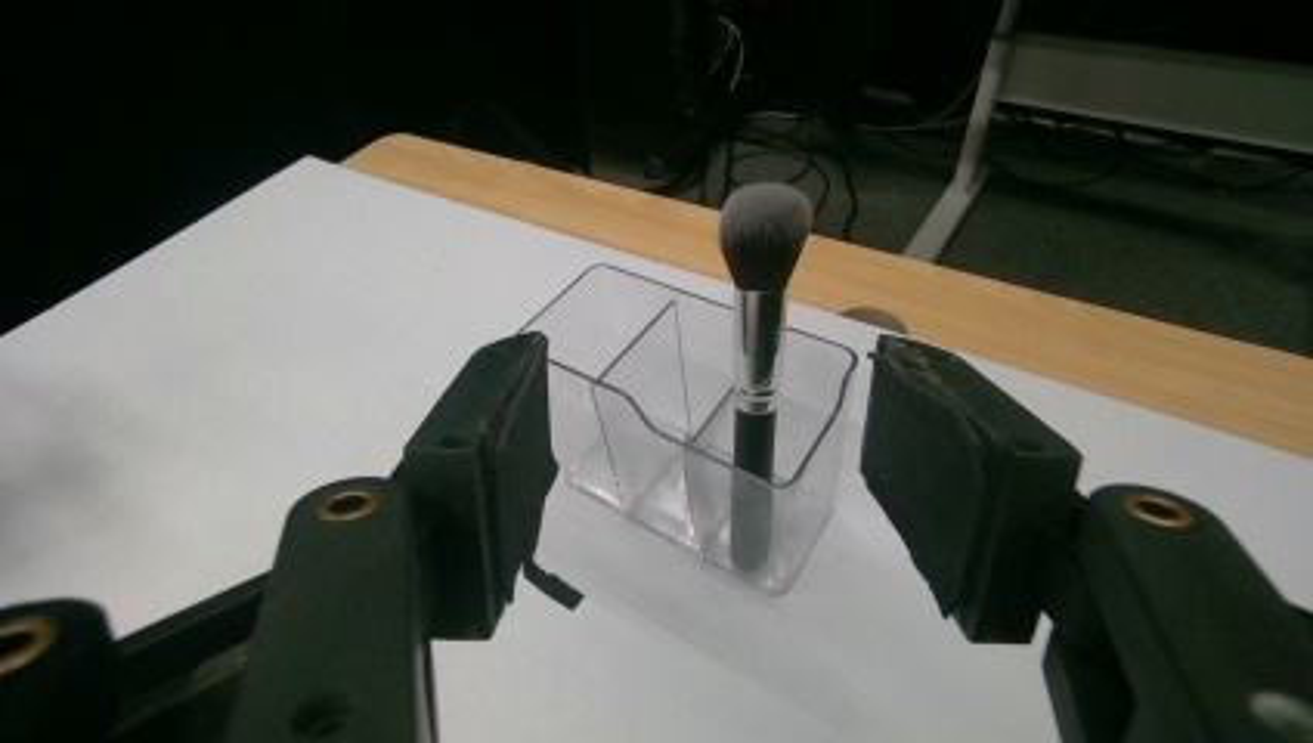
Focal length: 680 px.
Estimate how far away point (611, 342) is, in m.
0.325
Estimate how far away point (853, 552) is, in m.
0.305
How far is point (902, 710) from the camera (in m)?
0.258
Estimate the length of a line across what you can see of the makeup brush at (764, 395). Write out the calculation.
Real size ≈ 14.7 cm
Edges: (764, 184), (764, 561)
Size in the image = 561 − 184 = 377 px
